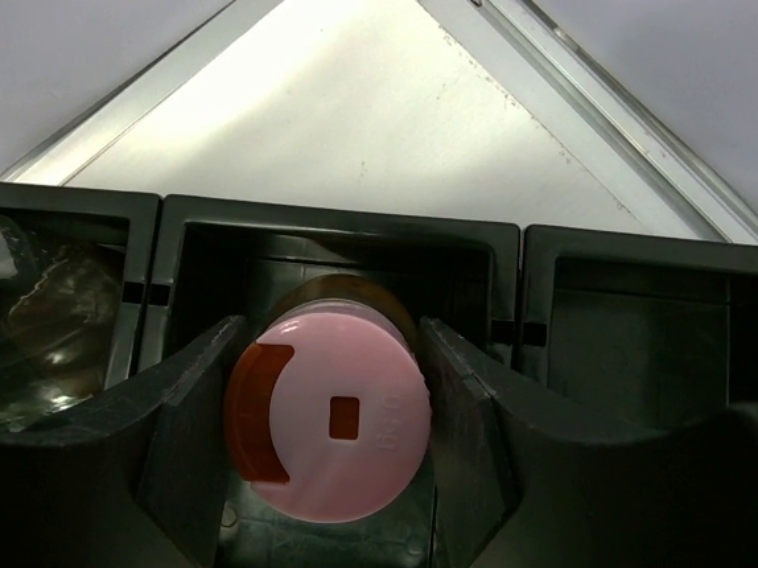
**i need the depth for the small pink-capped bottle seen at [328, 396]
Answer in cm. Format: JSON**
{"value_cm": 11.2}

